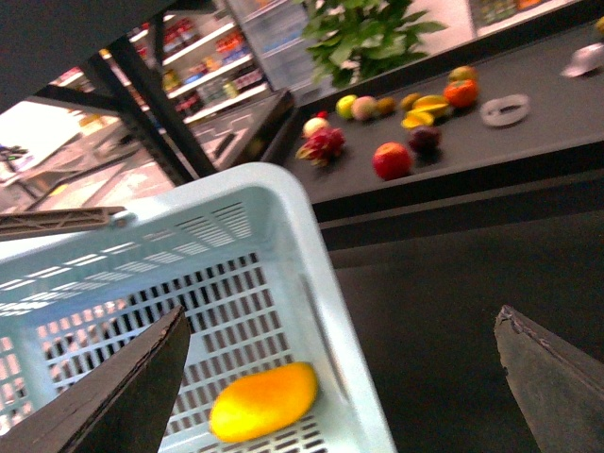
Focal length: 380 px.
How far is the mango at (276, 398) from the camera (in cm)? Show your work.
Physical size ≈ 12.1 cm
Opposite edges: (208, 421), (318, 385)
Size in pixels = sqrt((318 - 208)^2 + (421 - 385)^2) = 116 px
Distance from the camera = focal length * physical size / size in pixels = 380 * 12.1 / 116 = 39.6 cm
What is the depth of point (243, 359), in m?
0.438
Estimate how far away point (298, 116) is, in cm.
147.1
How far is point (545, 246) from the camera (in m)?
0.618
